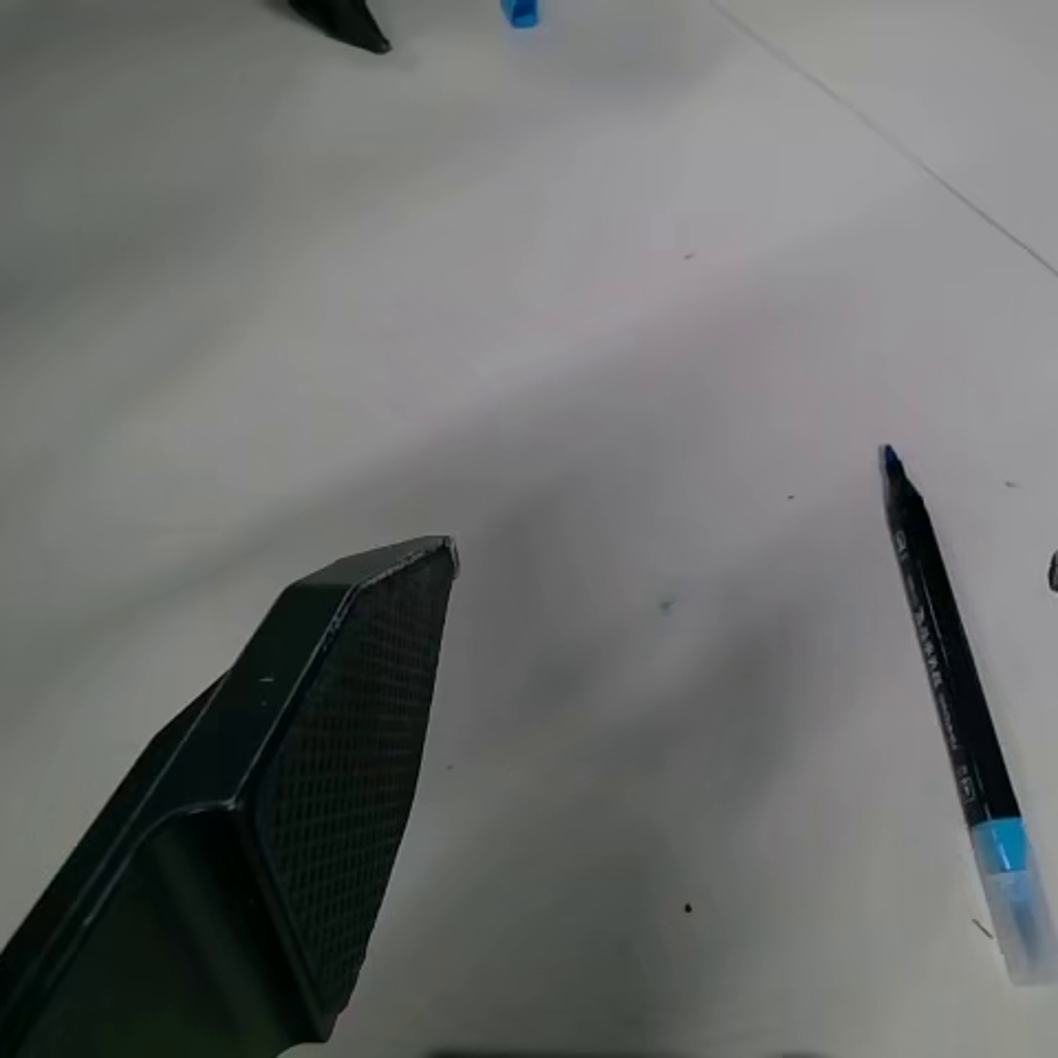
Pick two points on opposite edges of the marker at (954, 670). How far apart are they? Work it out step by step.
Actual span ≈ 13.7 cm
Edges: (900, 462), (1037, 982)
Span in the image = √((1037 − 900)² + (982 − 462)²) = 538 px
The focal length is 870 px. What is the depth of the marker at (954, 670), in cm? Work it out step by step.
Distance from the camera = focal length × actual span ÷ span in the image = 870 × 13.7 ÷ 538 = 22.2 cm
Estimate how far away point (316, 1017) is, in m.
0.067
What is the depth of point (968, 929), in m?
0.188
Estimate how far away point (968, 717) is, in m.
0.212
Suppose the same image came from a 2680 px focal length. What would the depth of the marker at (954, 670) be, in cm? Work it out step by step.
Distance from the camera = focal length × actual span ÷ span in the image = 2680 × 13.7 ÷ 538 = 68.2 cm
